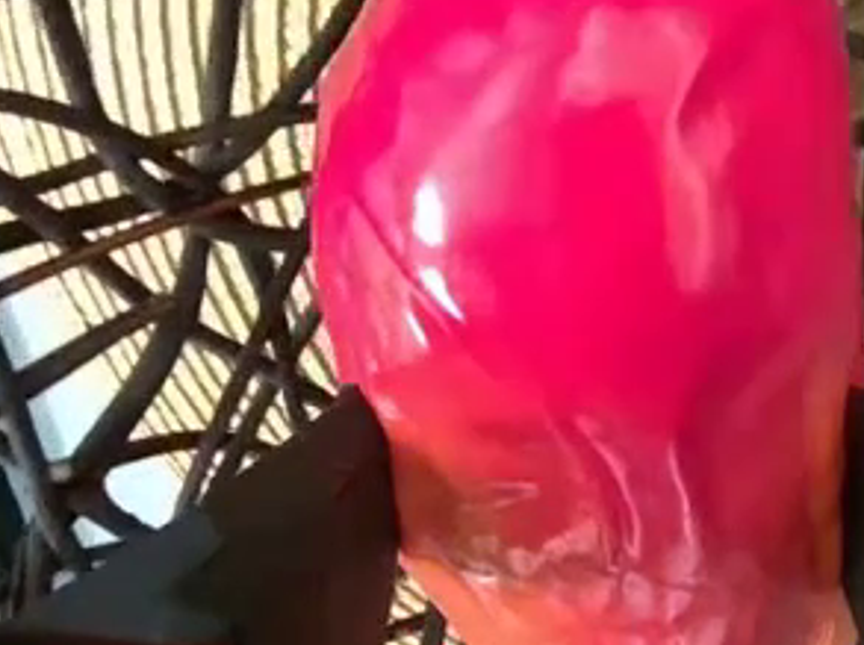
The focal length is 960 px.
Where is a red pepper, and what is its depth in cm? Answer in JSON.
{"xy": [588, 234], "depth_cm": 8.2}
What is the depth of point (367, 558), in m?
0.09
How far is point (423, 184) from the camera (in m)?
0.08
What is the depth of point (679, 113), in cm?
8.1
